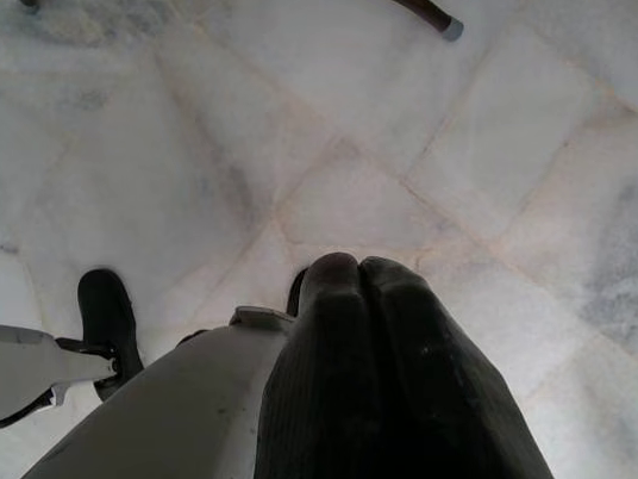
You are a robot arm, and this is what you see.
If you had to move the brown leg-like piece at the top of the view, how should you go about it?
I should first see what it's attached to, since only its end is in view, then grip it gently and move it slowly.
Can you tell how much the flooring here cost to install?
No, I can't tell what the flooring cost from a photo.
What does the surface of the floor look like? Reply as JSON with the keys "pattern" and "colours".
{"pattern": "irregular veins and cloudy patches, with lines between the slabs", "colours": ["white", "grey", "tan"]}
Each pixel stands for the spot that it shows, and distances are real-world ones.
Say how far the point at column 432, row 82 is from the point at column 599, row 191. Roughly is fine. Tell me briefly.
My estimate is 26 centimeters.
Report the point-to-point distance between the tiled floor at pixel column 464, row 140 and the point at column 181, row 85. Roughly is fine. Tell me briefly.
40 centimeters or so.
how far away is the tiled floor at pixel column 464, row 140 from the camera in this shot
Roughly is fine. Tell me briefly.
Close to 64 centimeters.
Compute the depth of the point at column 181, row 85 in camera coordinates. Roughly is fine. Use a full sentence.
The camera is 68 centimeters from the point at column 181, row 85.
